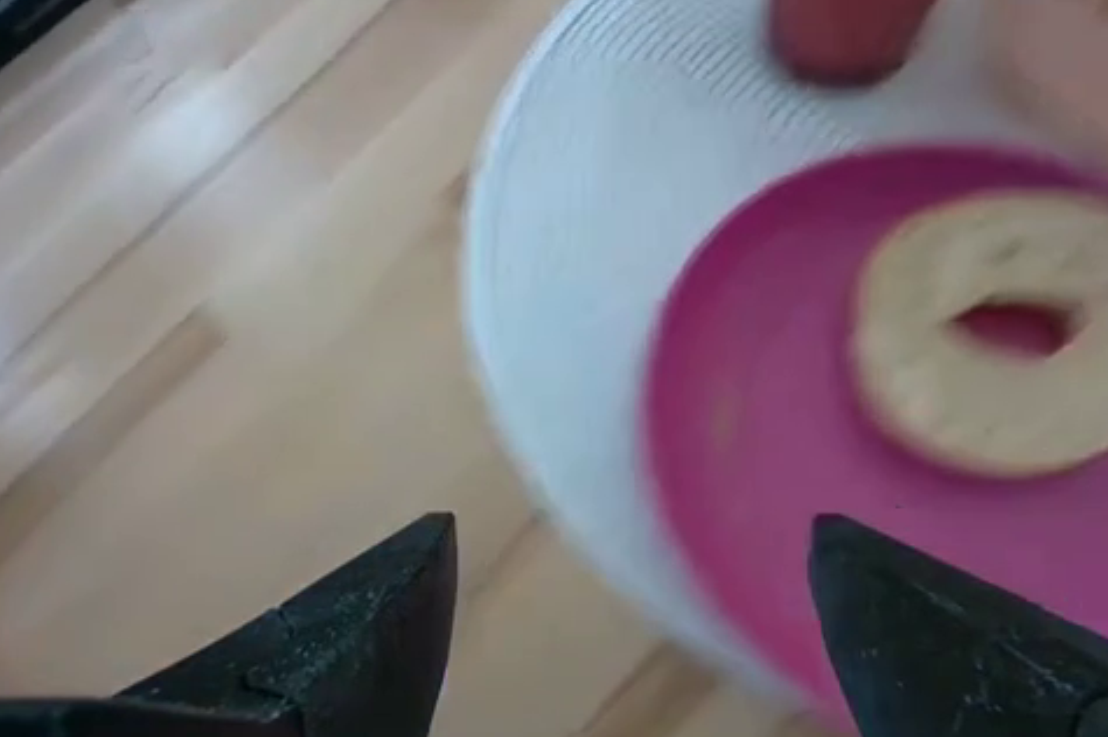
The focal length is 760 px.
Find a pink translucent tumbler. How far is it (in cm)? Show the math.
Position in the image: (843, 29)
Edge pixels: (770, 36), (915, 36)
Apparent span = 915 - 770 = 145 px
Actual span ~ 5.2 cm
Depth = focal length * actual span / apparent span = 760 * 5.2 / 145 = 27.3 cm
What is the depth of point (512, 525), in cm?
25.8
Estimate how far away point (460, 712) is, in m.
0.240
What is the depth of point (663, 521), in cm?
22.4
